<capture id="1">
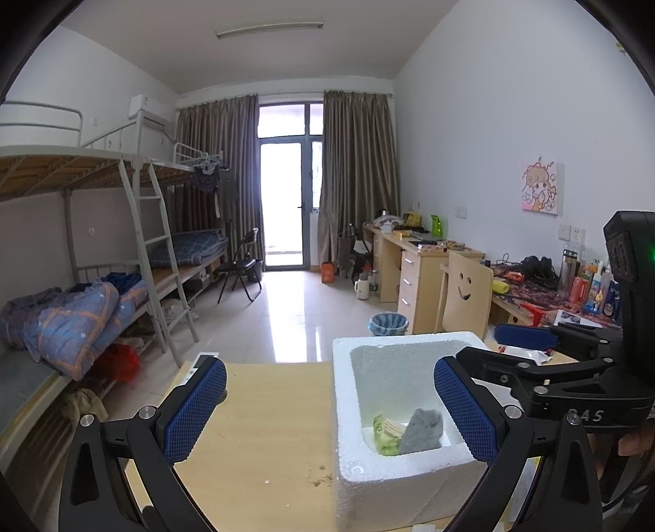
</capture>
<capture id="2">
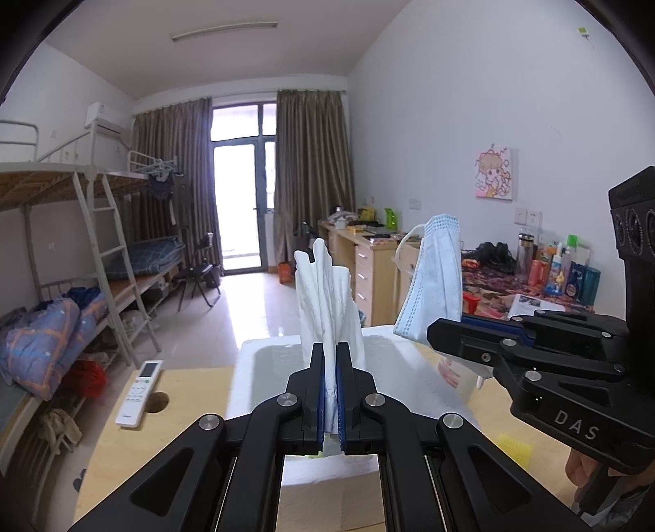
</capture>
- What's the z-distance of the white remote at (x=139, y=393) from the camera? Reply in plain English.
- The white remote at (x=139, y=393) sits 1.1 ft from the camera.
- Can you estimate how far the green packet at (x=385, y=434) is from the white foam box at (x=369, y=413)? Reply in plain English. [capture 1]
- Going straight from the white foam box at (x=369, y=413) to the green packet at (x=385, y=434) covers 0.1 ft.
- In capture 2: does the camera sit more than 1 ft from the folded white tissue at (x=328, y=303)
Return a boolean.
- False
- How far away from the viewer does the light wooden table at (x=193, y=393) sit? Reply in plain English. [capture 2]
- The light wooden table at (x=193, y=393) has a depth from the camera of 1.2 ft.
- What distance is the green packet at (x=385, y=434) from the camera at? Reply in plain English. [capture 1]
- Relative to the camera, the green packet at (x=385, y=434) sits at a depth of 0.9 ft.
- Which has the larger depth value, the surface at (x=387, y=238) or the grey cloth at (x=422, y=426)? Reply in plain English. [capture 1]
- From the camera's viewpoint, the farther of the surface at (x=387, y=238) and the grey cloth at (x=422, y=426) is the surface at (x=387, y=238).
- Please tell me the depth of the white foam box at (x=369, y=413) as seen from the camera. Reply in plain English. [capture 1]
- Measured from the camera, the white foam box at (x=369, y=413) is 0.9 ft away.
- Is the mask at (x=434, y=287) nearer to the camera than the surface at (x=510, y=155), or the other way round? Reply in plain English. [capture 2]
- Weighing the surface at (x=510, y=155) against the mask at (x=434, y=287) for camera distance, the nearer is the mask at (x=434, y=287).
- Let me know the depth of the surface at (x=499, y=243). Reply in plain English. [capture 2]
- From the lens, the surface at (x=499, y=243) is about 3.5 ft away.
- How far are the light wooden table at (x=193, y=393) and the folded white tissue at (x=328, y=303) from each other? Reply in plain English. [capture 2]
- Between the light wooden table at (x=193, y=393) and the folded white tissue at (x=328, y=303), the distance is 1.3 ft.
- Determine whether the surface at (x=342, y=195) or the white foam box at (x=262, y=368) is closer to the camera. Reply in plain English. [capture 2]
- Of the surface at (x=342, y=195) and the white foam box at (x=262, y=368), the one in front from the camera's view is the white foam box at (x=262, y=368).
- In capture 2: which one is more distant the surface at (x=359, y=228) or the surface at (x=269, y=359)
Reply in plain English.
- Of the surface at (x=359, y=228) and the surface at (x=269, y=359), the more distant from the viewpoint is the surface at (x=359, y=228).
